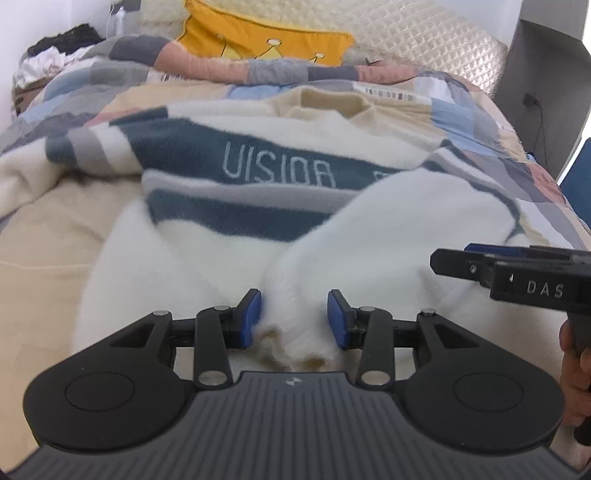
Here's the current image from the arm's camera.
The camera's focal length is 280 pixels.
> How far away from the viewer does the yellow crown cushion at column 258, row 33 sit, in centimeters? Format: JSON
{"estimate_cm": 79.6}
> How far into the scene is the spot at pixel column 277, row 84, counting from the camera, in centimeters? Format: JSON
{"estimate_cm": 65.3}
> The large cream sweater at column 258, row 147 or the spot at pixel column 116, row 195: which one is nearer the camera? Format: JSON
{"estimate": "spot at pixel column 116, row 195"}
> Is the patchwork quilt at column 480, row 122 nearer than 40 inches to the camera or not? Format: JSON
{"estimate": true}
